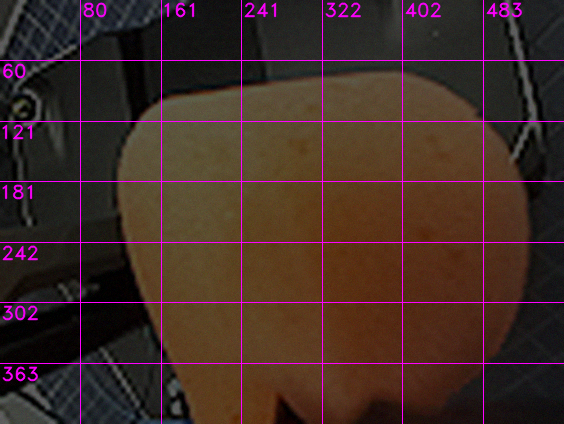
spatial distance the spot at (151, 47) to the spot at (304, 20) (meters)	0.240
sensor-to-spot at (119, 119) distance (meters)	0.502
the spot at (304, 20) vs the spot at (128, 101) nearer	spot at (304, 20)
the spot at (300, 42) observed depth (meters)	0.413
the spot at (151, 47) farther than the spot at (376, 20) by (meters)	0.148
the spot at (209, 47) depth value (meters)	0.496
